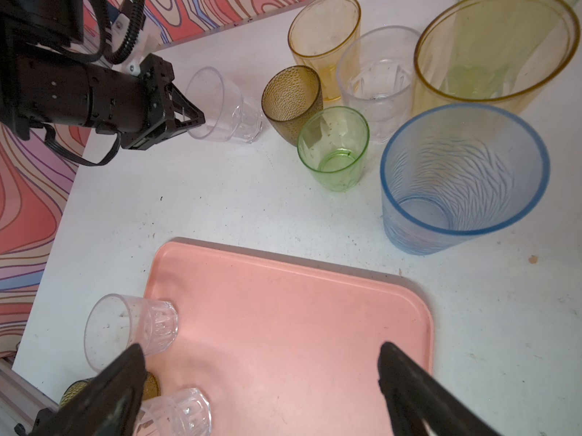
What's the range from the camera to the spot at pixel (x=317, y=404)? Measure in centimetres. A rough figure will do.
27 centimetres
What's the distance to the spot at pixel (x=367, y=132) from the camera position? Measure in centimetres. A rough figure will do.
25 centimetres
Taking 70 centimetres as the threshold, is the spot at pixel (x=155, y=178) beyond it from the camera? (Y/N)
N
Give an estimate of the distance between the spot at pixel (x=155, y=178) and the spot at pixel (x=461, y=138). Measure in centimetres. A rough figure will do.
45 centimetres
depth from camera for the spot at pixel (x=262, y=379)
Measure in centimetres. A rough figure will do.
29 centimetres
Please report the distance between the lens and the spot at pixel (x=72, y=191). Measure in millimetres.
507 millimetres
